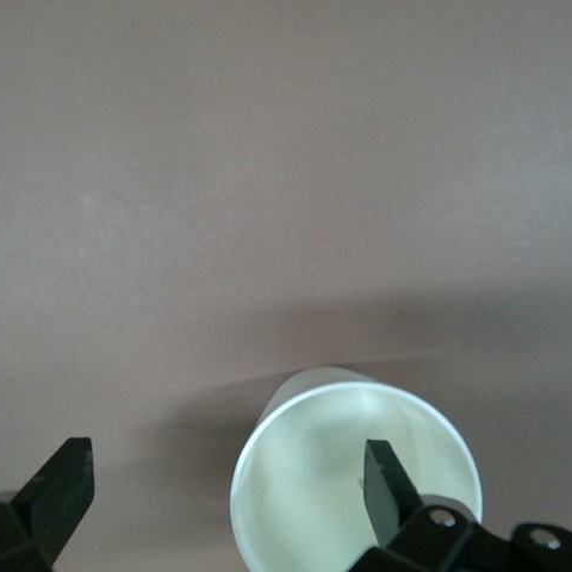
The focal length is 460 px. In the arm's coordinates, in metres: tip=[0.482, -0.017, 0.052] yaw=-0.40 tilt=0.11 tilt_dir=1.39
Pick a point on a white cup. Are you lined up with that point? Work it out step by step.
White cup: pixel (323, 521)
Spot straight below the gripper: (240, 421)
Error right in the image ≈ 0.037 m
Error up in the image ≈ -0.038 m
Image right, in the arm's axes = (cos(yaw), sin(yaw)) = (cos(-0.40), sin(-0.40)) = (0.921, -0.389)
Image up, in the arm's axes = (-sin(yaw), cos(yaw)) = (0.389, 0.921)
Move = error right · image right + error up · image up = 0.037 · (0.921, -0.389) + (-0.038) · (0.389, 0.921) = (0.019, -0.049) m
Target = tip + move = (0.482, -0.017) + (0.019, -0.049) = (0.501, -0.066) m
Length of the move = √(0.019² + (-0.049)²) = 0.053 m
Lined up (within 0.02 m)? 0.053 ≥ 0.02, so no
